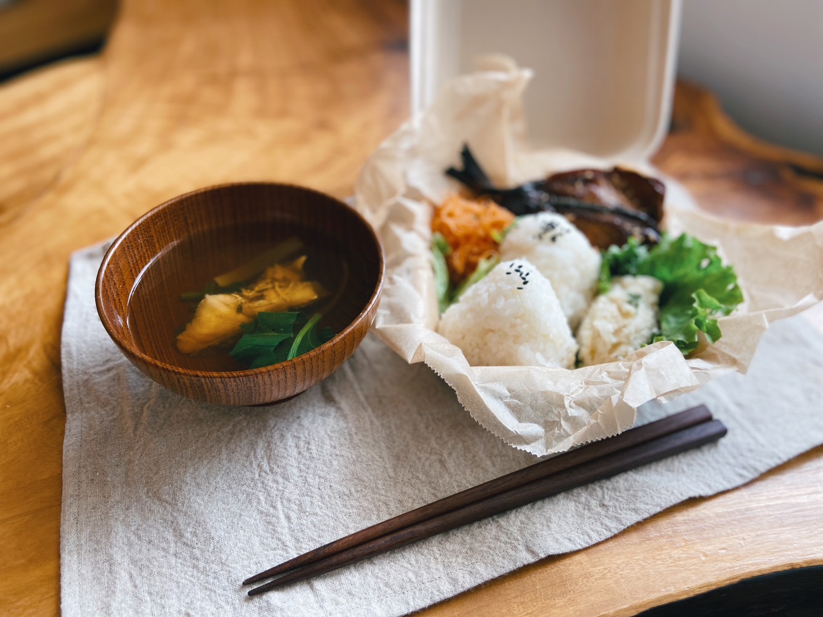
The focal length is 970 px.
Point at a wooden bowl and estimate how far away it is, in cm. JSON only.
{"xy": [221, 249], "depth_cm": 44.9}
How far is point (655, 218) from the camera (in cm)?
52.4
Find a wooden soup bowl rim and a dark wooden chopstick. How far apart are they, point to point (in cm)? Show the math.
Wooden soup bowl rim: pixel (238, 374), depth: about 37.3 cm
Dark wooden chopstick: pixel (512, 499), depth: about 40.1 cm
Offset in the image plane: about 12.1 cm
Depth offset = 40.1 - 37.3 = 2.8 cm
Total distance = sqrt(offset in the image plane^2 + depth offset^2) = sqrt(12.1^2 + 2.8^2) = 12.4 cm
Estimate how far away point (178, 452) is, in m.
0.406
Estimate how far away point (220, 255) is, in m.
0.447
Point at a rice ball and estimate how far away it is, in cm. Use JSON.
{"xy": [510, 320], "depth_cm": 42.7}
